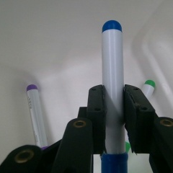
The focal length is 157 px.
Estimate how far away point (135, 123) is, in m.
0.072
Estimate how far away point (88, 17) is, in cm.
16.7
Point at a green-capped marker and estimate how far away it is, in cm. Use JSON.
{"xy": [147, 87], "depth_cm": 21.7}
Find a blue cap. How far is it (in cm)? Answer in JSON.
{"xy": [112, 26], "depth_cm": 9.6}
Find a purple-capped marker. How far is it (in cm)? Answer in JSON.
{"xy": [35, 115], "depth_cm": 20.9}
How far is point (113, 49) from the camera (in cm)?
9.2
